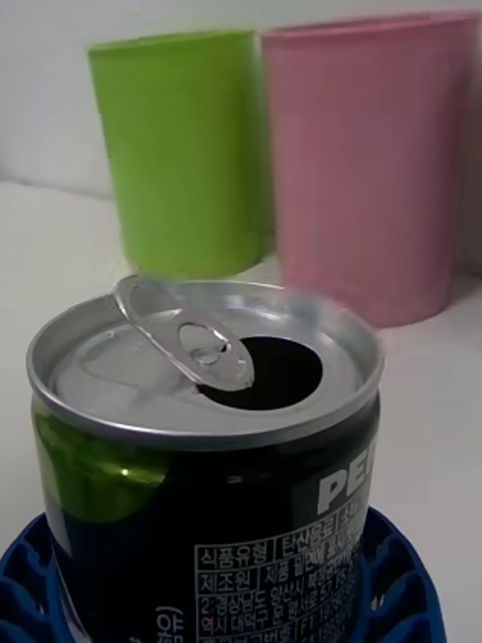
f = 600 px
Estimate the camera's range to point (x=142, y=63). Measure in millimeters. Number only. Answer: 498
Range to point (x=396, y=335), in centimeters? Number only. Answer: 49.6
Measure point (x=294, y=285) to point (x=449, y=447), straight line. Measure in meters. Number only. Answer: 0.194
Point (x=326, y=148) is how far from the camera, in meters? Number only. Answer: 0.432
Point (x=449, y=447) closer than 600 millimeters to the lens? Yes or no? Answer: Yes
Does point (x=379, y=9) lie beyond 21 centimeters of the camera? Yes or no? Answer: Yes
